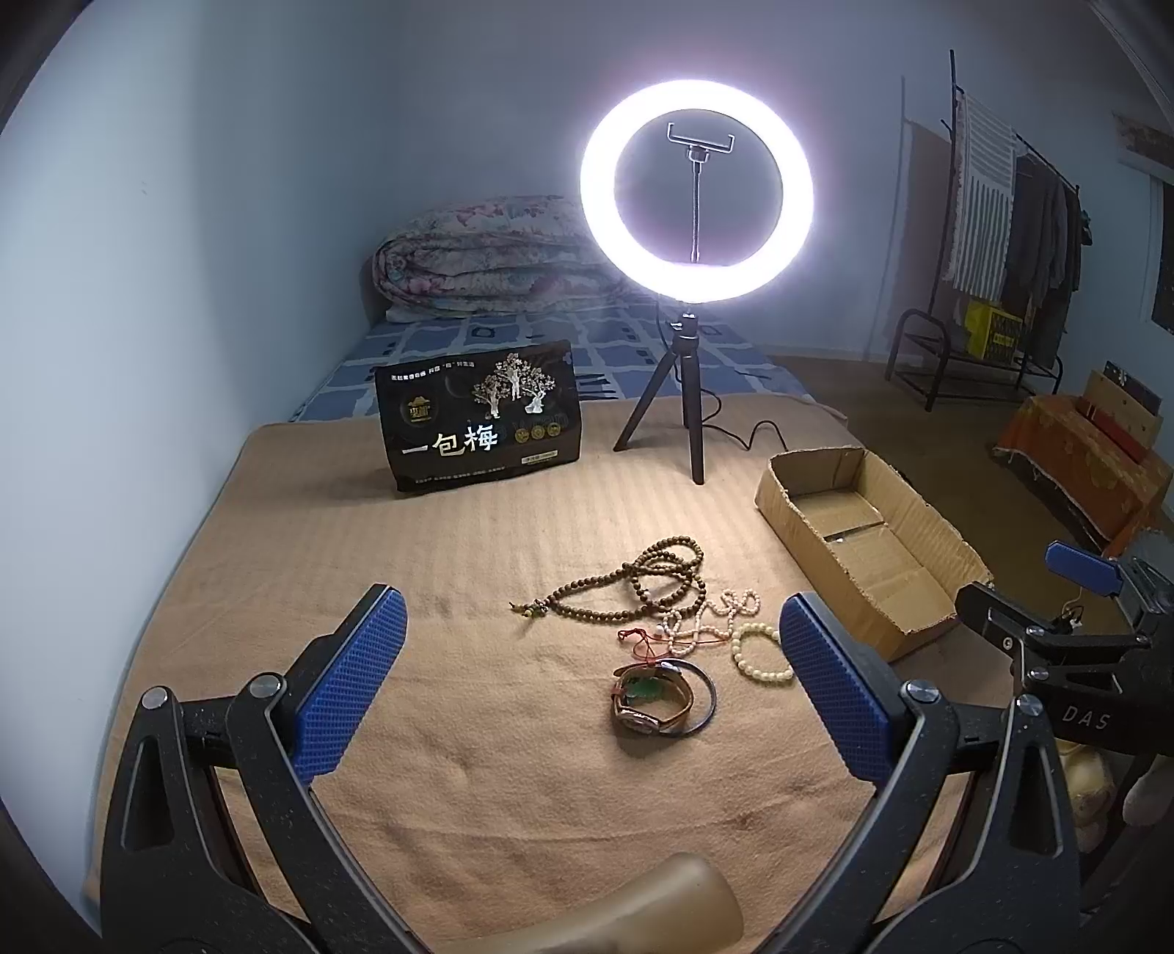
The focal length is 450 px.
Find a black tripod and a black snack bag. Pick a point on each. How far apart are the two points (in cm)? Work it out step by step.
Black tripod: at (682, 349), depth ≈ 52.7 cm
Black snack bag: at (486, 415), depth ≈ 51.7 cm
Offset across the image ≈ 24.6 cm
Depth offset = 52.7 - 51.7 = 1.0 cm
Straight-line distance = √(offset across the image² + depth offset²) = √(24.6² + 1.0²) = 24.6 cm
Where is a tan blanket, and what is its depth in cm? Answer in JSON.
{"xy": [486, 793], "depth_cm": 24.3}
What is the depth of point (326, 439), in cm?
60.2
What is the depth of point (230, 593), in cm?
35.3
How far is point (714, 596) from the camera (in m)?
0.40
